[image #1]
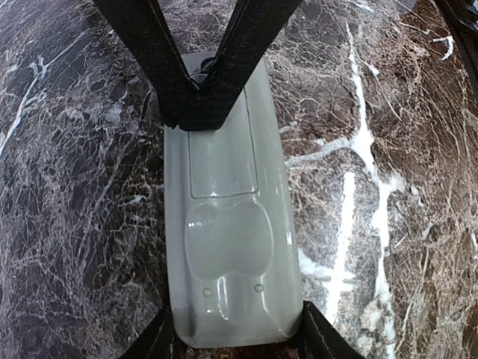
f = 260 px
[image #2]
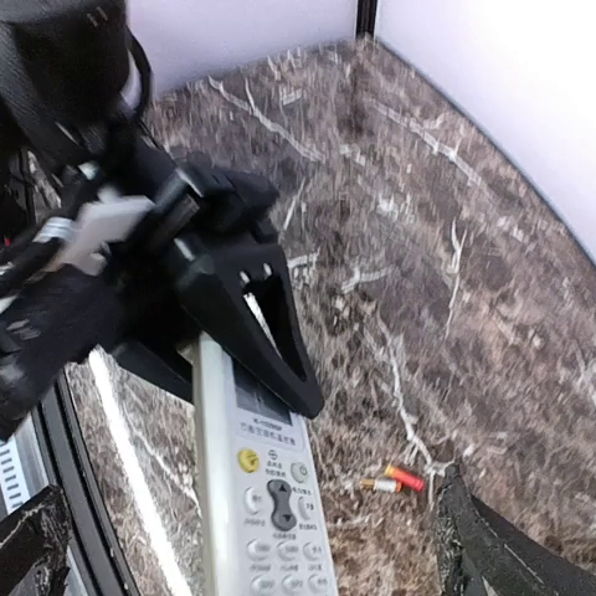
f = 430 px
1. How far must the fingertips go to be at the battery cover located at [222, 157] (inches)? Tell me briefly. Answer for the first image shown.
Around 2.5 in to the battery cover located at [222, 157].
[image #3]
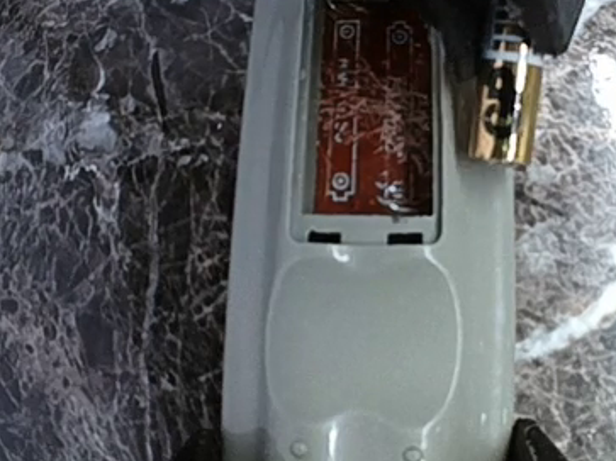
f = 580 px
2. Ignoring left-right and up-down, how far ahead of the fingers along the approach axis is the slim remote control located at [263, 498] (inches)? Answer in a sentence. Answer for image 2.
I'd say 0.9 in.
